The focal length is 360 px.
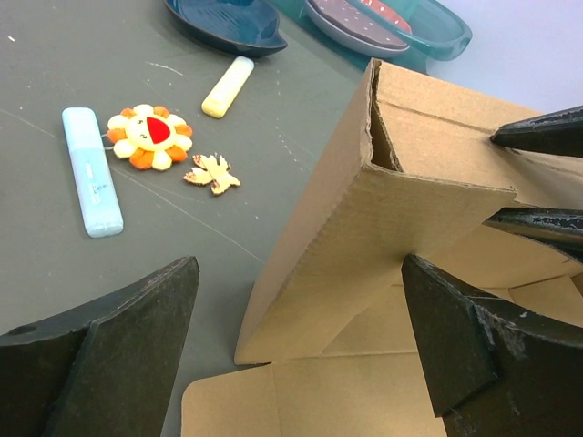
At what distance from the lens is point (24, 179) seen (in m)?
0.25

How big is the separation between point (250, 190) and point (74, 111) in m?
0.15

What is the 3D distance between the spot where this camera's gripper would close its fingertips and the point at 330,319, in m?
0.05

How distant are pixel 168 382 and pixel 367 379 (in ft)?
0.55

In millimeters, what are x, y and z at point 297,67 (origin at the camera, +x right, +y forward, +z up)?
(2, 485, 207)

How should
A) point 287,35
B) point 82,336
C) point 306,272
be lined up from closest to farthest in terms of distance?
1. point 82,336
2. point 306,272
3. point 287,35

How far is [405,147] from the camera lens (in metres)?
0.12

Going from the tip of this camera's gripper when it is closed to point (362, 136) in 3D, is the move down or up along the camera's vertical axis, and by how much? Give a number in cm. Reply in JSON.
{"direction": "up", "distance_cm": 4.4}

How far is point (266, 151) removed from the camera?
0.36 m

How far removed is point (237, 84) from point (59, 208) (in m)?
0.23

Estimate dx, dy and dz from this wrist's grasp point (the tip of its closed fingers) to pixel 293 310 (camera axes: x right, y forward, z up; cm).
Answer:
(-0.2, 2.0, -2.4)

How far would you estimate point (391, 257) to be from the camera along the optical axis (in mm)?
139

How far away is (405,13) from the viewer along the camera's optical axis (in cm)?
64.9

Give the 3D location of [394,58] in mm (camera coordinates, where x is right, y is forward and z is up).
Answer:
(157, 561, 255)

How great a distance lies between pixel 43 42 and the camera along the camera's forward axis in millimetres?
343

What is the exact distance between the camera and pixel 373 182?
0.327 feet

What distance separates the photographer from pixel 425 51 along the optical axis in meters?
0.47

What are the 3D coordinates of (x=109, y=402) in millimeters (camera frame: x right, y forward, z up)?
(-44, 83, -43)

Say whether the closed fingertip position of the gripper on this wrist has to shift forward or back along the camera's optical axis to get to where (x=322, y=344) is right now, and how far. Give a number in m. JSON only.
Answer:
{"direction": "forward", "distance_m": 0.073}

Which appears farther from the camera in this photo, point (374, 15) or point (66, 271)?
point (374, 15)

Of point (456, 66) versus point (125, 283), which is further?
point (456, 66)

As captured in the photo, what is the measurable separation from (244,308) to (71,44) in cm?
32.4

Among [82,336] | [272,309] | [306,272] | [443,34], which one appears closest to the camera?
[82,336]

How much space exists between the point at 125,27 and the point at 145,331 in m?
0.42

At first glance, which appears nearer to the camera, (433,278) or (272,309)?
(433,278)

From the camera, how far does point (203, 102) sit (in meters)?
0.35

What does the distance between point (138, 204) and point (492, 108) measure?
239 millimetres
